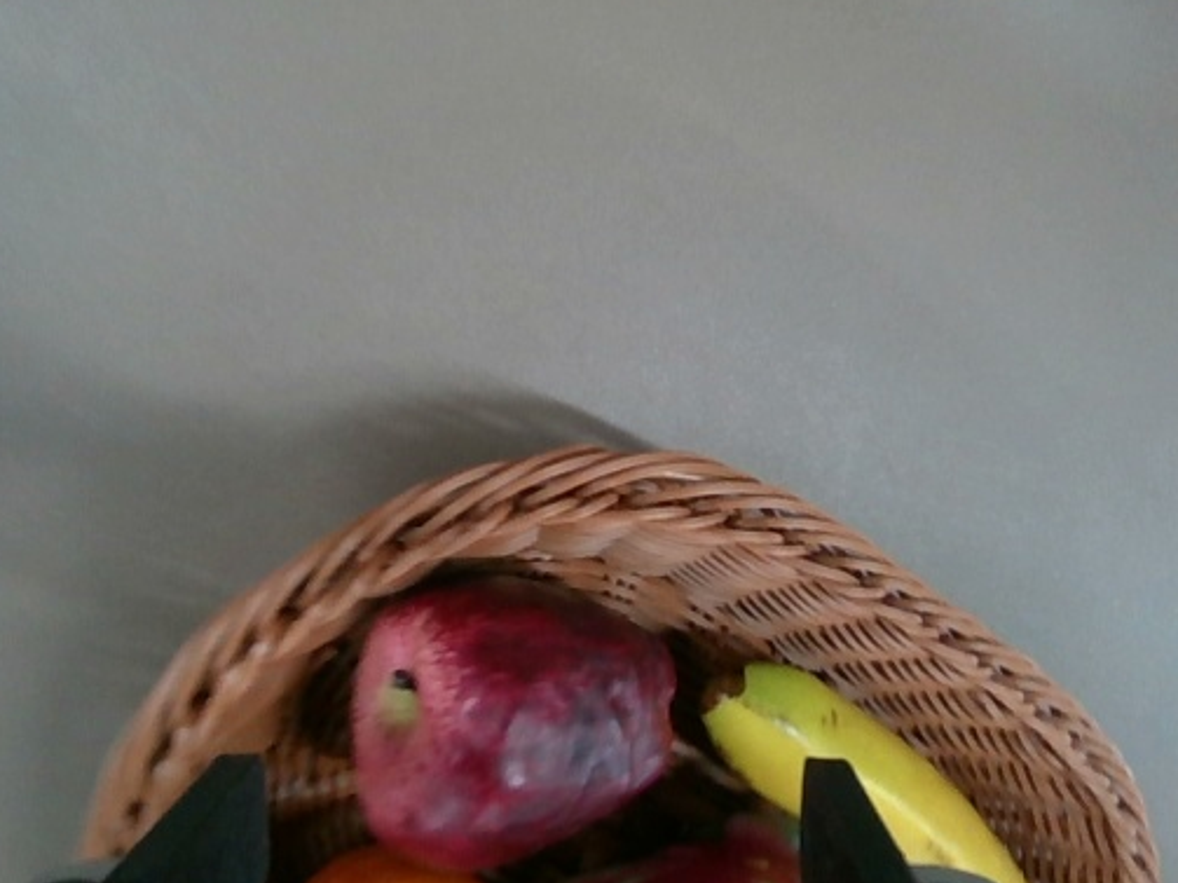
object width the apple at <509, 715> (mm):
80
